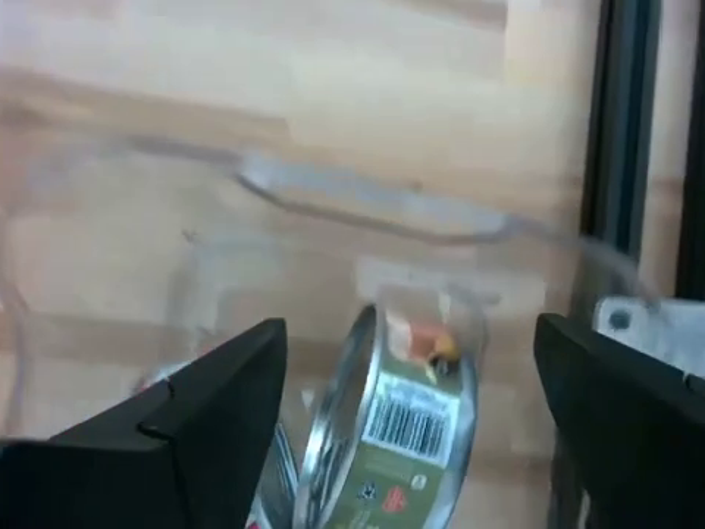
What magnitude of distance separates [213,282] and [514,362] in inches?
5.74

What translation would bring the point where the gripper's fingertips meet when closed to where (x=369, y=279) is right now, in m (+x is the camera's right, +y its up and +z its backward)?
(-0.008, 0.011, -0.114)

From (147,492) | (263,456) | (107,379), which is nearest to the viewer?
(147,492)

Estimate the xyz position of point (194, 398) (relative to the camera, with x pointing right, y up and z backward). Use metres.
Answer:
(-0.022, -0.019, -0.068)

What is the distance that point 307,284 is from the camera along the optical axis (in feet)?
0.726

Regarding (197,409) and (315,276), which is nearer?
(197,409)

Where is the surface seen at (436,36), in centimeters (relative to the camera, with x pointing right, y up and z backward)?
(4.1, 11.0, -22.7)

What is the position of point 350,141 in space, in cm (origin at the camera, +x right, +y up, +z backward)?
(-0.1, 5.7, -22.4)

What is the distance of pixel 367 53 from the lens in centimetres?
22.6

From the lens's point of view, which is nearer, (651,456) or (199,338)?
(651,456)

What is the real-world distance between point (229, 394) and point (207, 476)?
0.040 feet

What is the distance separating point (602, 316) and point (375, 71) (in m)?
0.153

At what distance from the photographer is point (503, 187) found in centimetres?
22.7

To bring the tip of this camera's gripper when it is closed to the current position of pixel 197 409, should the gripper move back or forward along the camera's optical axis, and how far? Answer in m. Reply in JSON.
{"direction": "back", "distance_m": 0.043}

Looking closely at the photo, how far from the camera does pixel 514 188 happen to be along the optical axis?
22.8 centimetres

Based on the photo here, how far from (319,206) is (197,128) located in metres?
0.066

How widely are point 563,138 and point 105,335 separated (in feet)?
0.765

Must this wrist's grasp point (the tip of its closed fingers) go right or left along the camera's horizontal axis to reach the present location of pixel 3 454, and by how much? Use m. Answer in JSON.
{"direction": "left", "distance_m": 0.042}

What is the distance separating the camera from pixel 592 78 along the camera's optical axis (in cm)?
23.0

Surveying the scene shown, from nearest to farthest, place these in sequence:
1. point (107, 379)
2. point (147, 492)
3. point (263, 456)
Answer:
point (147, 492) < point (263, 456) < point (107, 379)

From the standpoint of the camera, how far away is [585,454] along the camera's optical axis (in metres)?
0.085

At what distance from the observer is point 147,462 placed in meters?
0.054

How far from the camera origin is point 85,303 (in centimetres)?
21.6

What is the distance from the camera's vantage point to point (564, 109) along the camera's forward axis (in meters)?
0.230

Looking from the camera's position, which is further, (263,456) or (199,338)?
(199,338)

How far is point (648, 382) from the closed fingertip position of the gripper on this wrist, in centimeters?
4.8

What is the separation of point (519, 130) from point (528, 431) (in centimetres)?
14.6
